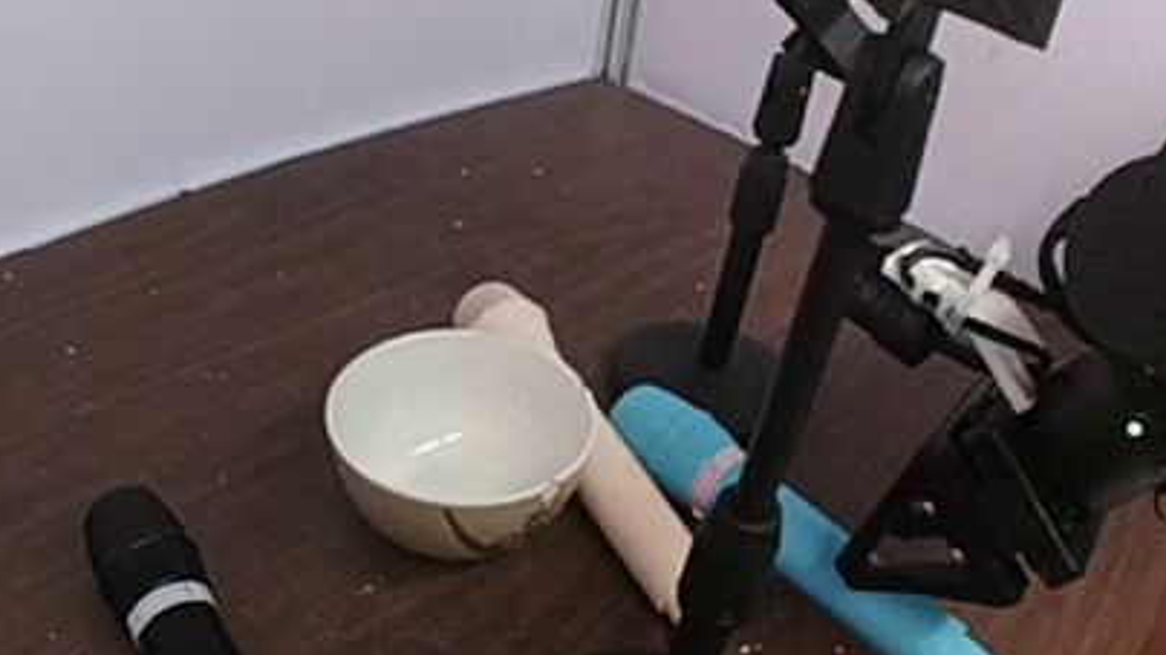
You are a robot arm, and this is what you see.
Let's figure out how wide the white bowl is. Report lengths in centimeters. Answer: 11.7
Which is closer: the white bowl, the black mic? Answer: black mic
Can you measure the white bowl seen at (460, 431) to the cream-pink microphone seen at (633, 512), in centimeters? Answer: 9.3
